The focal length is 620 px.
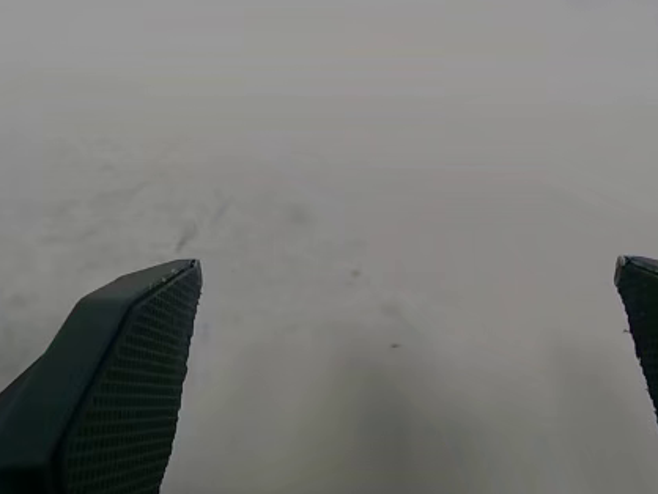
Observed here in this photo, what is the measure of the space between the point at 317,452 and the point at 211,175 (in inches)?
4.32

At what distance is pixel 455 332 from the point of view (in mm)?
160

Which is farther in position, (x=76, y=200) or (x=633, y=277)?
(x=76, y=200)

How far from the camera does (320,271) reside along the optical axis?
0.585ft

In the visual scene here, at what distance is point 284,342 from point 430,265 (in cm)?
5.0

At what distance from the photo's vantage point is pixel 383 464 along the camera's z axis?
0.127m

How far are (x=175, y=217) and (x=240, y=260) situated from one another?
28mm

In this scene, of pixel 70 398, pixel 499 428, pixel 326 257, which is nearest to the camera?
pixel 70 398

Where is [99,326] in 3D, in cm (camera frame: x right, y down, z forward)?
(-2.7, 0.9, 7.4)

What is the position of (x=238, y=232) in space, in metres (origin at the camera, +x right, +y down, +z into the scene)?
(-0.027, -0.005, 0.189)

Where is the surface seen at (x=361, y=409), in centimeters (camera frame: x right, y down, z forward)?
(0.7, 3.6, 14.0)

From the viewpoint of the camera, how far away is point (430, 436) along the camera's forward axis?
133 mm

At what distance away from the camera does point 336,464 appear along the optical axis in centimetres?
12.6

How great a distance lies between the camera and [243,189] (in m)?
0.204

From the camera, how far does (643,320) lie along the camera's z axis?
95 mm

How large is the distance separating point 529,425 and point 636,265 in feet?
0.154

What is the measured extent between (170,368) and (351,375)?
67 mm

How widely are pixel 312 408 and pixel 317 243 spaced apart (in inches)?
2.36

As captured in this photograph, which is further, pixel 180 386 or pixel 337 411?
pixel 337 411

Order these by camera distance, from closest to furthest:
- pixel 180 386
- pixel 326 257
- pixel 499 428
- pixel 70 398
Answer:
pixel 70 398 < pixel 180 386 < pixel 499 428 < pixel 326 257

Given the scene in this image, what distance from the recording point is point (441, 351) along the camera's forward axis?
6.09 inches

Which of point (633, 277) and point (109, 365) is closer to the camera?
point (109, 365)

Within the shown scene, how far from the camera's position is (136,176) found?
0.678 ft
